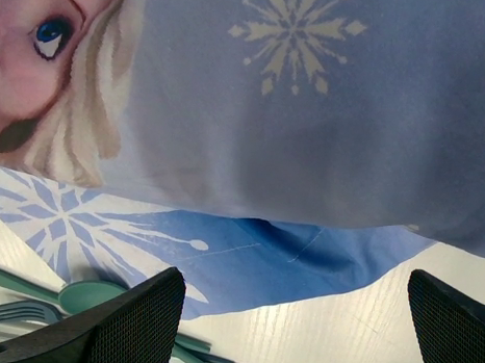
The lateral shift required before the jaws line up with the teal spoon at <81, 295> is 5 in to the left.
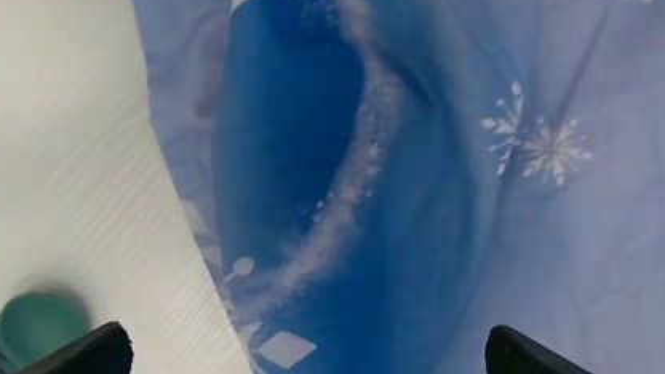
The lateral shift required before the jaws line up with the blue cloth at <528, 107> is 4 in to the right.
